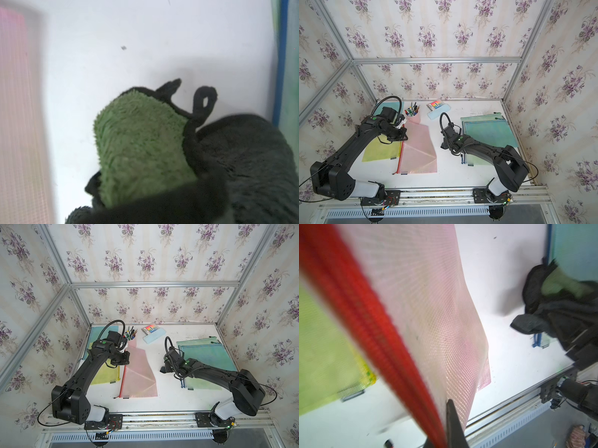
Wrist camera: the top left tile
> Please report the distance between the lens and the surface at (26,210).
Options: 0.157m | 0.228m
0.157m
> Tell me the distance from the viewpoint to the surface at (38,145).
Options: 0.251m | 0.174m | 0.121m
0.174m
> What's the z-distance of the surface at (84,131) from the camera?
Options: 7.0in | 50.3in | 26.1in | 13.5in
7.0in
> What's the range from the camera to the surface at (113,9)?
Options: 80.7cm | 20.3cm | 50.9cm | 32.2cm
20.3cm
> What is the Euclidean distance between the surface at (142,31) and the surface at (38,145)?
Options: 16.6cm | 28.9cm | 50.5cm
16.6cm
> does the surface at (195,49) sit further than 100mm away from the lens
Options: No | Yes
Yes
